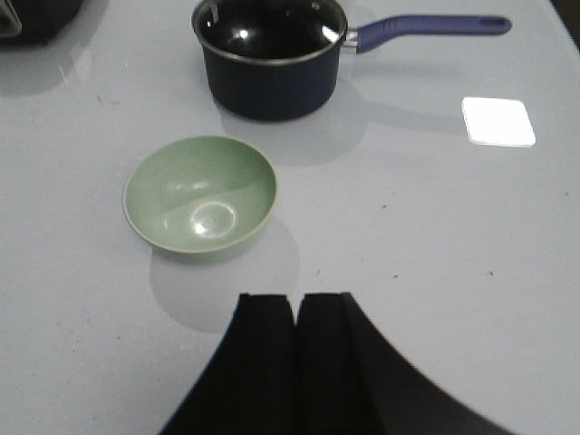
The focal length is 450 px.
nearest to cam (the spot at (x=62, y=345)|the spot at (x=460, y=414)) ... The spot at (x=460, y=414)
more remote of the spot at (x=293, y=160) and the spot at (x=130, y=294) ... The spot at (x=293, y=160)
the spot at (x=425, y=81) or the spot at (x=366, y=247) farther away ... The spot at (x=425, y=81)
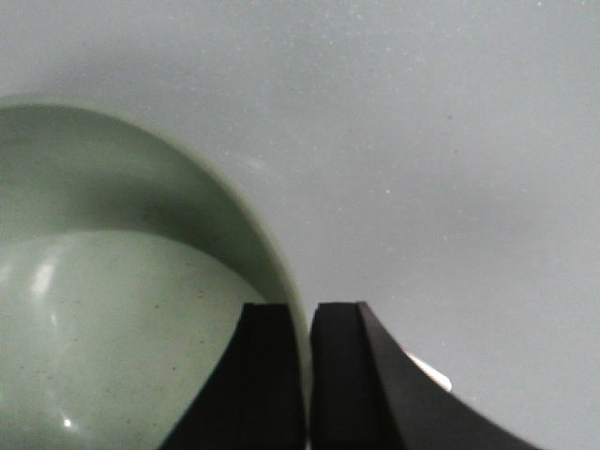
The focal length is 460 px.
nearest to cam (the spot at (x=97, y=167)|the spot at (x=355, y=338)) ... The spot at (x=355, y=338)
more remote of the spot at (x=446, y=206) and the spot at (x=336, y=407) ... The spot at (x=446, y=206)
